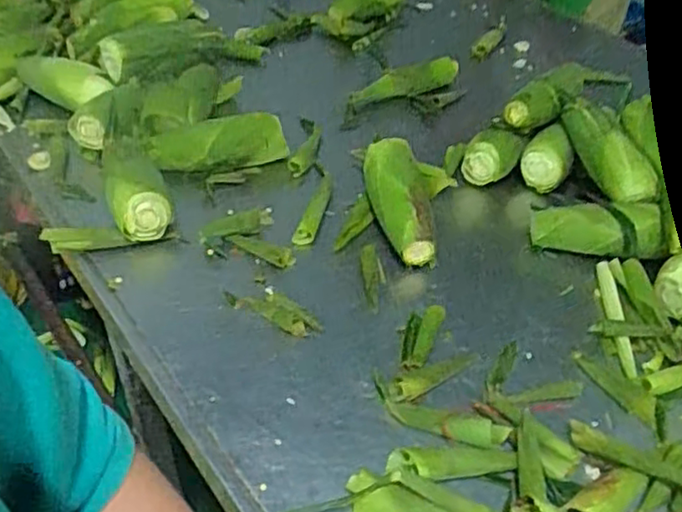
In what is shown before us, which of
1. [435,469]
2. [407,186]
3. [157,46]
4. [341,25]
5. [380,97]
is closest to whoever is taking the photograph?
[435,469]

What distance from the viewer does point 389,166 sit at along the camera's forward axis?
2.799 feet

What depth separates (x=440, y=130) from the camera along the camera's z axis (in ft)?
3.844

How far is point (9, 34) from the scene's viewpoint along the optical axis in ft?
3.762

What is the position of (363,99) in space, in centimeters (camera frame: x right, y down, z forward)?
(3.9, -26.3, 111.0)

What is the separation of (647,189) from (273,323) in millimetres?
512

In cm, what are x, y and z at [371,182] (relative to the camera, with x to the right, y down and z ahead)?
(4.0, -9.7, 86.9)

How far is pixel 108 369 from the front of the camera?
2.534 ft

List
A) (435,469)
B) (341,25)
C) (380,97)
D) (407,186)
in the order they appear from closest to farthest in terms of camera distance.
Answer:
(435,469), (407,186), (380,97), (341,25)

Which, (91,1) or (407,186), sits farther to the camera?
(91,1)

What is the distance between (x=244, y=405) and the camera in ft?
2.329

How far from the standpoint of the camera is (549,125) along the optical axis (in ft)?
3.220

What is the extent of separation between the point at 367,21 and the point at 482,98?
10.77 inches

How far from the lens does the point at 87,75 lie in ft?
3.554

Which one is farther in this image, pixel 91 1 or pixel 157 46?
pixel 91 1

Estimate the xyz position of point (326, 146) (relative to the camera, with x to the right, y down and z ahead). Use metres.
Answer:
(-0.024, -0.182, 1.099)

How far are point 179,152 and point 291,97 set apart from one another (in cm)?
41.2

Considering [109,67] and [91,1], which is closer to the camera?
[109,67]

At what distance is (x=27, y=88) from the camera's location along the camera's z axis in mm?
1101

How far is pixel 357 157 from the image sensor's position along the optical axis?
37.91 inches

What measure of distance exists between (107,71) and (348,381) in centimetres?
66.4

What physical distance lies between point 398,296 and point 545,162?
318 mm

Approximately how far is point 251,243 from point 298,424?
239mm
